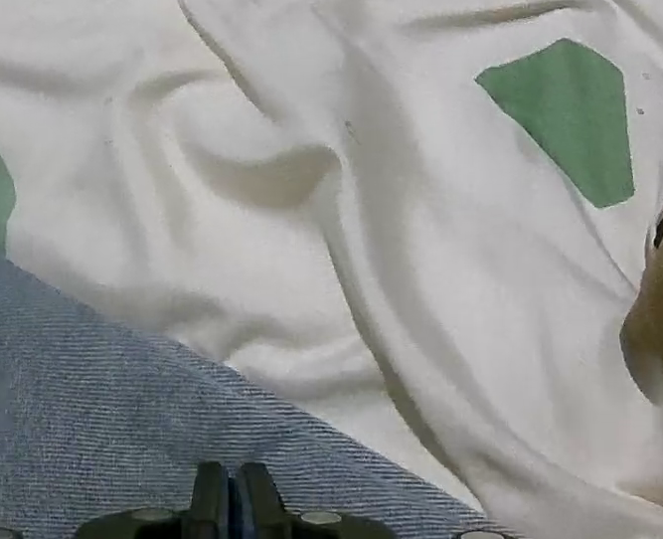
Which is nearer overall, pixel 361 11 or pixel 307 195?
pixel 307 195

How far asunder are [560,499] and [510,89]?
0.115m

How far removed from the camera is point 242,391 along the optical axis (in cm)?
16.3

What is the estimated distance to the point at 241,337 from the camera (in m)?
0.172

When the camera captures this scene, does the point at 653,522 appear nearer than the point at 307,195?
Yes

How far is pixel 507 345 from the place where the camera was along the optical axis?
0.546 ft

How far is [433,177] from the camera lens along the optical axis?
0.188 meters

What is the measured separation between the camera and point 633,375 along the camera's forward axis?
0.162 meters

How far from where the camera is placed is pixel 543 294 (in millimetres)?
172

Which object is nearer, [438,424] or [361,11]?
[438,424]

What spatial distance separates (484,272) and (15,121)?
0.460 feet

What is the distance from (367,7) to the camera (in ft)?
0.715

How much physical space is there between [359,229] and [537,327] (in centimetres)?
4.7

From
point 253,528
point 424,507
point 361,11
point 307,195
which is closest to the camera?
point 253,528

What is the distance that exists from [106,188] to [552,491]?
0.135m

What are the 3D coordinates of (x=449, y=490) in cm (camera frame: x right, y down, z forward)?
(2.7, 4.8, 15.7)

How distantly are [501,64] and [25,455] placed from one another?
16.9cm

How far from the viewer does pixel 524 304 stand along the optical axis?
171 mm

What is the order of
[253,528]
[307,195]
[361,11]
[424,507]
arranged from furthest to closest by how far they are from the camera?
[361,11]
[307,195]
[424,507]
[253,528]

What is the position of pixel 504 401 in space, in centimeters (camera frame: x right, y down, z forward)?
(3.9, 2.9, 16.2)

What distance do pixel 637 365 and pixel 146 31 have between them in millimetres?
165

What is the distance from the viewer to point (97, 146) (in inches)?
7.78

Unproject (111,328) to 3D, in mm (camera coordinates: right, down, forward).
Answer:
(-52, 14, 170)
